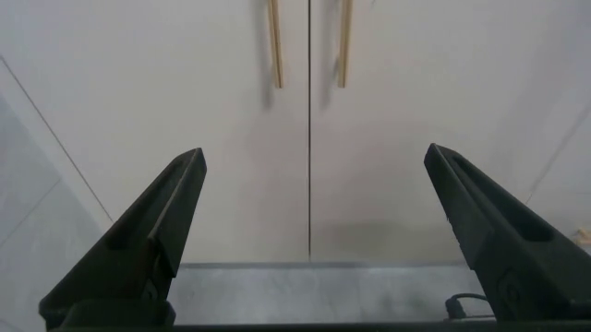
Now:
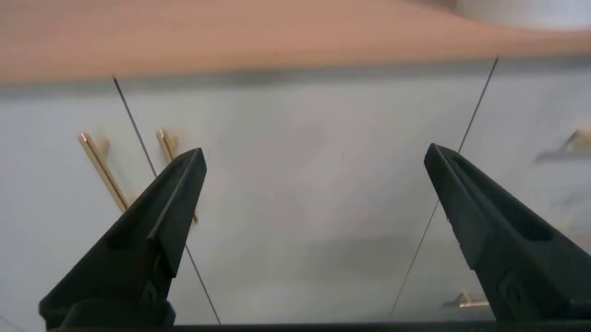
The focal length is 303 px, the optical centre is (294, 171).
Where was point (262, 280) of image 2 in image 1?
[369, 197]
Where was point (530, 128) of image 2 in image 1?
out of view
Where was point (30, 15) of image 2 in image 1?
out of view
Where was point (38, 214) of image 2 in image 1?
[179, 79]
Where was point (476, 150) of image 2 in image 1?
out of view
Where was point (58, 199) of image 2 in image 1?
[206, 59]
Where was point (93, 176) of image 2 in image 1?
[252, 27]
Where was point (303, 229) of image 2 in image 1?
[437, 122]
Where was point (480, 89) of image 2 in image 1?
out of view
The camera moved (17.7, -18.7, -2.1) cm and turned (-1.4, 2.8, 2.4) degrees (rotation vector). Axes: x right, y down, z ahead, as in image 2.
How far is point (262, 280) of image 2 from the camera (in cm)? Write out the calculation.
In image 1: (369, 197)
Lens distortion: small
Without the rotation = (369, 197) rotated by (1.4, -2.8, -2.4) degrees = (354, 187)
Shift in y = 187 - 280 = -93 px
Pixels from centre = 187 - 171 = 16 px
Depth = (focal length · move down - pixels from centre · move ahead) / shift = (303 · (-18.7) - 16 · (-2.1)) / (-93) = (-5666.1 - (-33.6)) / (-93) = -5632.5 / (-93) = 60.6 cm
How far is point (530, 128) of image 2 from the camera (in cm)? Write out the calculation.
In image 1: out of view, so can't triangulate
Estimated depth ≈ 38.3 cm
